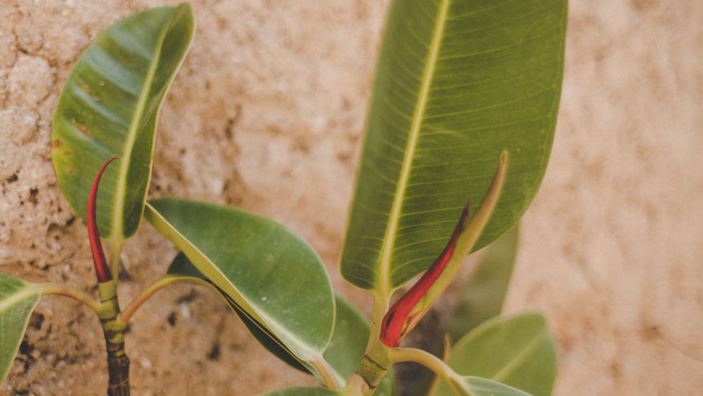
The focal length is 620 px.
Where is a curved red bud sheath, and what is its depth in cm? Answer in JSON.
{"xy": [418, 291], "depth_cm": 17.7}
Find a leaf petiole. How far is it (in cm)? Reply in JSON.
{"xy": [154, 290], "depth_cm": 23.9}
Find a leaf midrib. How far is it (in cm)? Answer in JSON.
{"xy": [133, 135], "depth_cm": 23.9}
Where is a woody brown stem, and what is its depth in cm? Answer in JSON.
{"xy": [118, 378], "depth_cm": 22.9}
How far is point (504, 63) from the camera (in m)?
0.175
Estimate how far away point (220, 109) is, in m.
0.305
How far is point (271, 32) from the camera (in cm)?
31.3
